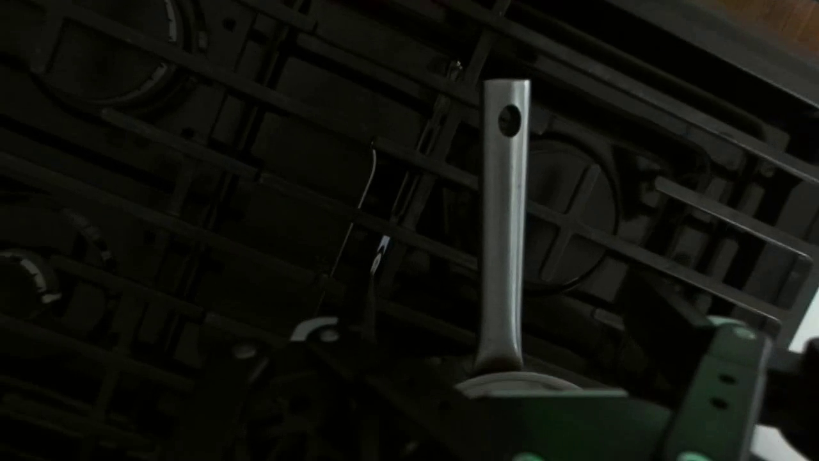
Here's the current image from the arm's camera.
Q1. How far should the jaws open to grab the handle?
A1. 0.8 inches

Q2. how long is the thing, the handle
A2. 5.9 inches

